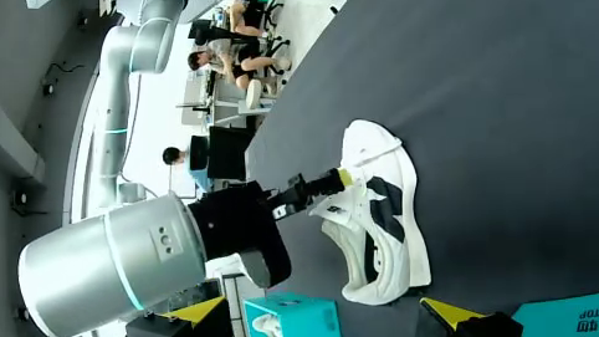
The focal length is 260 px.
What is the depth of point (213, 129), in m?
1.995
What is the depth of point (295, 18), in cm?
258.0
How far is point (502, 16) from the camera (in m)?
0.210
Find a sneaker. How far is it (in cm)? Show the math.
Pixel: (369, 219)
Edge pixels: (324, 219), (413, 206)
Span in pixels = √((413 - 324)² + (219 - 206)²) = 90 px
Actual span ≈ 12.9 cm
Depth = focal length × actual span / span in pixels = 260 × 12.9 / 90 = 37.3 cm
